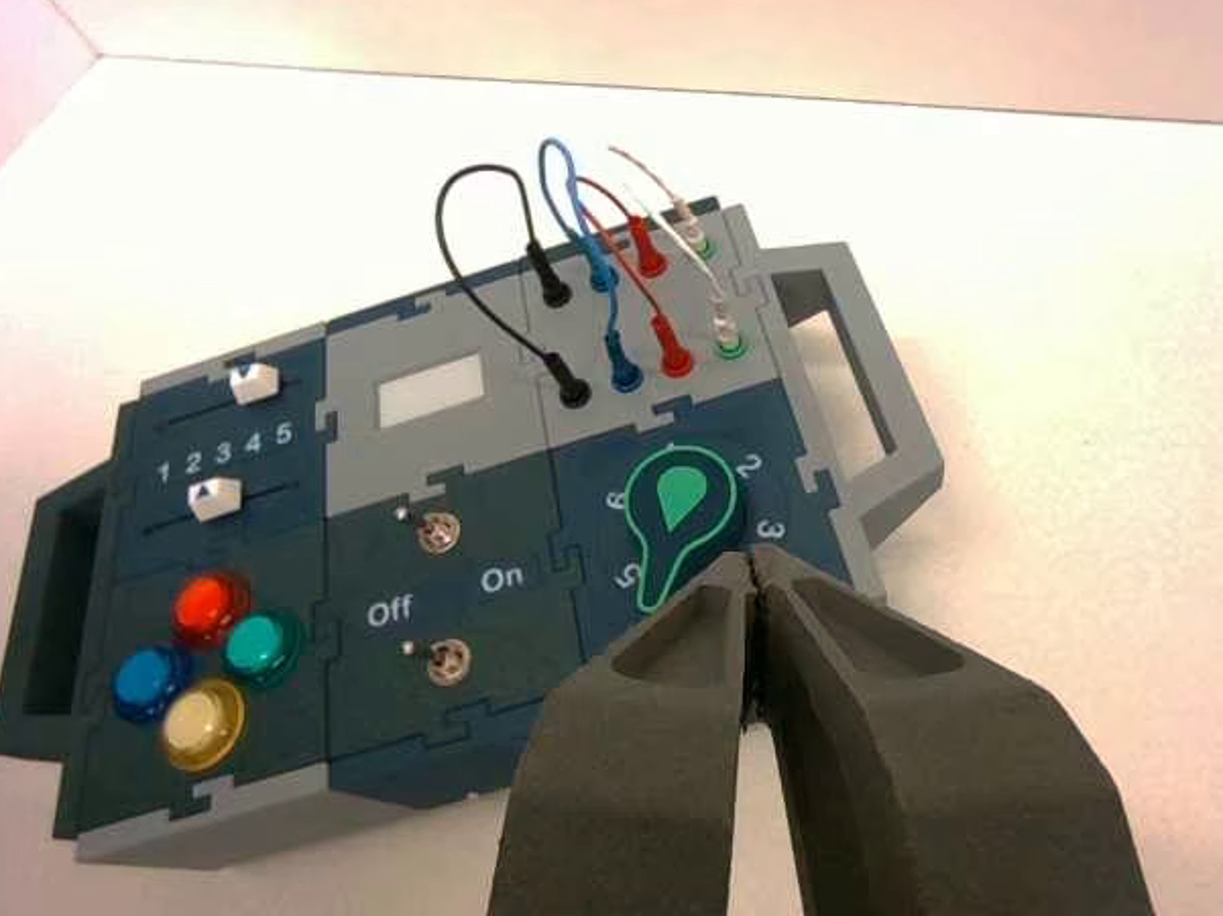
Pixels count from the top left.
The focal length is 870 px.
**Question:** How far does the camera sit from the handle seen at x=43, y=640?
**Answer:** 35.6 cm

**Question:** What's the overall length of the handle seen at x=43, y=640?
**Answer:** 12.2 cm

